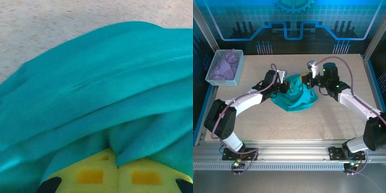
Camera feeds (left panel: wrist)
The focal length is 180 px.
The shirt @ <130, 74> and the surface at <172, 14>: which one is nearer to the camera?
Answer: shirt @ <130, 74>
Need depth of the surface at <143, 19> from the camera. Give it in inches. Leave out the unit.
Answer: 13.9
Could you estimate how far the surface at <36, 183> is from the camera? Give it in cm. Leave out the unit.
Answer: 10.8
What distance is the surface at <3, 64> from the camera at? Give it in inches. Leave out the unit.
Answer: 9.1
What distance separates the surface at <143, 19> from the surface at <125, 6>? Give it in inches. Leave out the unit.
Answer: 1.7
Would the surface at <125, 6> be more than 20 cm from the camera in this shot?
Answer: Yes
